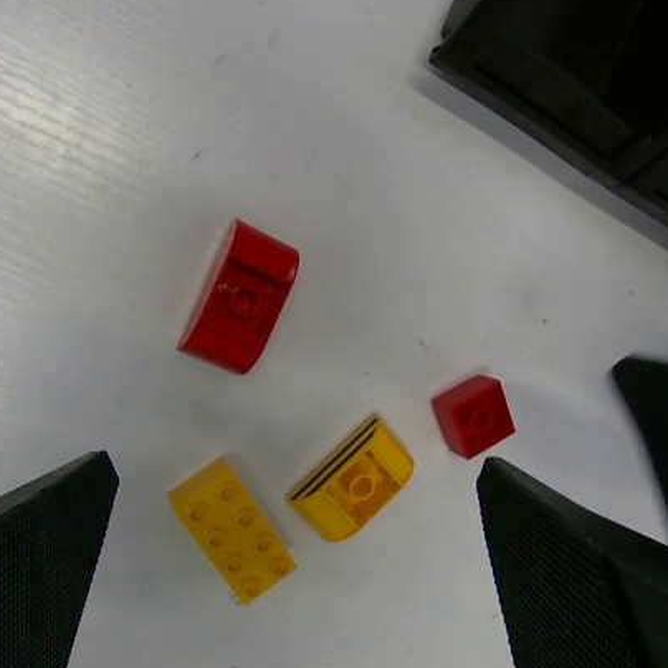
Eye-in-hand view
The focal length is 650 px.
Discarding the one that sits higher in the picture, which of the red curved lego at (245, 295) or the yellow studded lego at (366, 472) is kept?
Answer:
the yellow studded lego
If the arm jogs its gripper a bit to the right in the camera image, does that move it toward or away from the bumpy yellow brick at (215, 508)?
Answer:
away from
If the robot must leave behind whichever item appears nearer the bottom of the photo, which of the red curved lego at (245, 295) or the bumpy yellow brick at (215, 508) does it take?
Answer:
the red curved lego
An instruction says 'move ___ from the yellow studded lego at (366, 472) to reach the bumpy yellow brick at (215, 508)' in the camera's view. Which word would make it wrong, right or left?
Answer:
right
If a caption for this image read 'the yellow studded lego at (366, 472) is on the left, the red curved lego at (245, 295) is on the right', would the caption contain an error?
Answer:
yes
